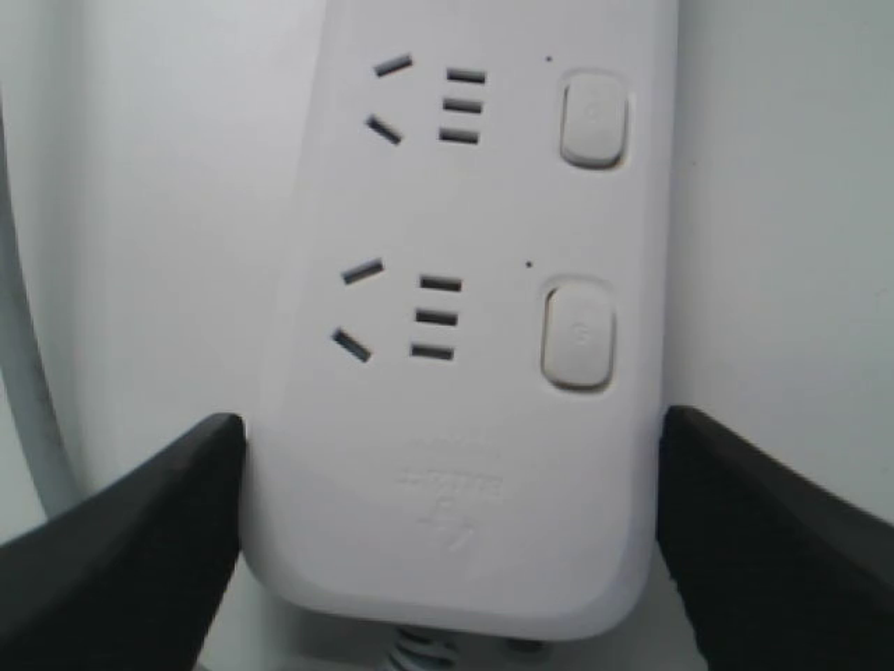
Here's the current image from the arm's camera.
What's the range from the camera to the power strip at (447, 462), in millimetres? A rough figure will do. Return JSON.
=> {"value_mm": 113}
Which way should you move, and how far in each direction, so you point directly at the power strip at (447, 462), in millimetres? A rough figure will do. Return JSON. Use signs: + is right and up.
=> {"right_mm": -1, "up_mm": 8}
